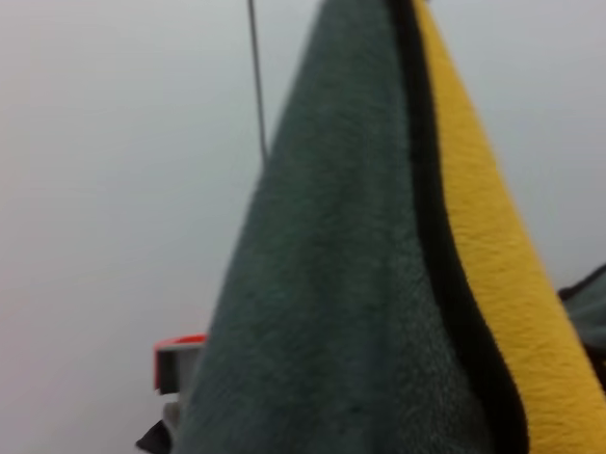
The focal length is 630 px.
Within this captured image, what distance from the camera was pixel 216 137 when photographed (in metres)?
0.476

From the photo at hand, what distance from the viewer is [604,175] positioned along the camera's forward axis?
1.766ft

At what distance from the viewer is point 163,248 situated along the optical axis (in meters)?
0.458

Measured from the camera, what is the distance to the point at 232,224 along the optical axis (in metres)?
0.469

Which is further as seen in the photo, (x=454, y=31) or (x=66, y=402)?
(x=454, y=31)

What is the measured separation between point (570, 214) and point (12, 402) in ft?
1.462

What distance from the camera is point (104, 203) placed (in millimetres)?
456

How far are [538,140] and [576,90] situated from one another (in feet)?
0.187

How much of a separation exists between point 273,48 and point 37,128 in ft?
0.606

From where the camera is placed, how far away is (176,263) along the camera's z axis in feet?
1.503

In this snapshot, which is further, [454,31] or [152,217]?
[454,31]

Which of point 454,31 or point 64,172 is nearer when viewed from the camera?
point 64,172

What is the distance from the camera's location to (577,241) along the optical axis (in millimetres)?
527

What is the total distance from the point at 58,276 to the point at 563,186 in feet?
1.319

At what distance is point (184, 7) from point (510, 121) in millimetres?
279

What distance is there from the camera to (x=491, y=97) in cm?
53.2

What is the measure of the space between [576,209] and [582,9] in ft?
0.575

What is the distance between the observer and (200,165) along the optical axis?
47.1 cm

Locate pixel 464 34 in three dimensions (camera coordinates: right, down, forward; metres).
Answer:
(0.134, -0.161, 0.535)

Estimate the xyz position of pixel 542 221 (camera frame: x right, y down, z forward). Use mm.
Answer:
(195, -4, 525)

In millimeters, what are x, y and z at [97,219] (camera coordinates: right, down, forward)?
(-148, -5, 453)
